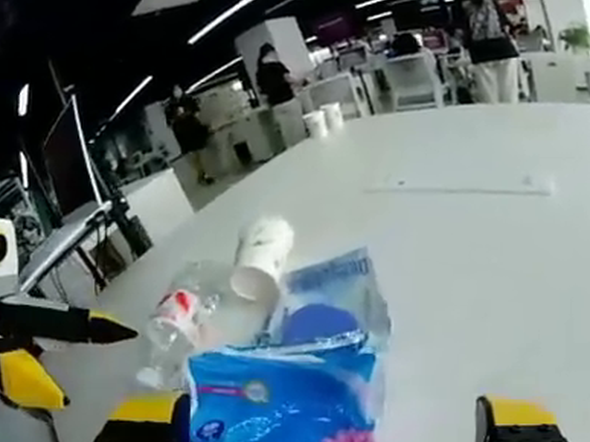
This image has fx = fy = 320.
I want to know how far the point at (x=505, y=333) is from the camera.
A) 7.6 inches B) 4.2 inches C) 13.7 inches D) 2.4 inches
A
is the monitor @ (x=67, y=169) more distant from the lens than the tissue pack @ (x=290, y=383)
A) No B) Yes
B
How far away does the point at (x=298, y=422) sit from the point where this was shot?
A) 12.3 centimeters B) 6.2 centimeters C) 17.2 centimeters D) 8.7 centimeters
C
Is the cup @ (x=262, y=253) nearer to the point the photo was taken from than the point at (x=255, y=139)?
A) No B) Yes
B
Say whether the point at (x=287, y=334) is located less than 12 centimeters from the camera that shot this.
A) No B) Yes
A
